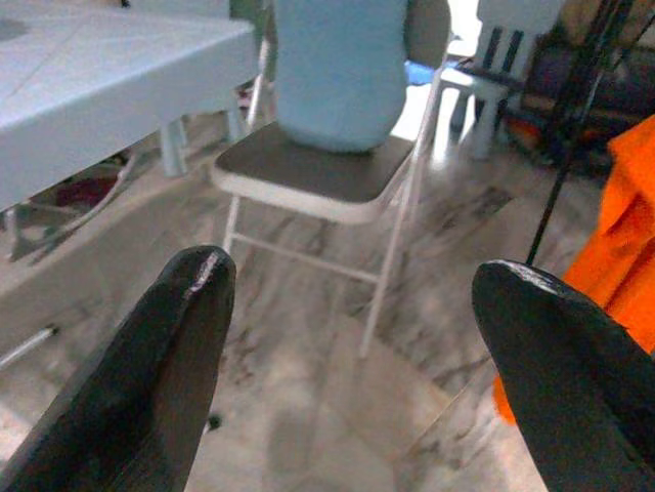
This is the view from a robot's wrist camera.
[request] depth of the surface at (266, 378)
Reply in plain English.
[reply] Roughly 92 cm from the viewpoint.
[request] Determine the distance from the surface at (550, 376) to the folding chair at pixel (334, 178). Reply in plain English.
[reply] I get 74 cm.
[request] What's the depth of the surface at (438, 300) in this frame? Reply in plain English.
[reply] 110 cm or so.
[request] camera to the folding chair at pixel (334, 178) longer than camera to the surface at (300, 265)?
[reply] No.
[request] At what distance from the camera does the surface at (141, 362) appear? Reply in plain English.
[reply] Depth: 6 cm.
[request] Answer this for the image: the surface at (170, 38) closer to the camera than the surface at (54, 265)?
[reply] Yes.
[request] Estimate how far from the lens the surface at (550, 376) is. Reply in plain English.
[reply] 7 cm or so.
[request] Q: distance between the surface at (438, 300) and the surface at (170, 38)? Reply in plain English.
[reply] Close to 92 cm.
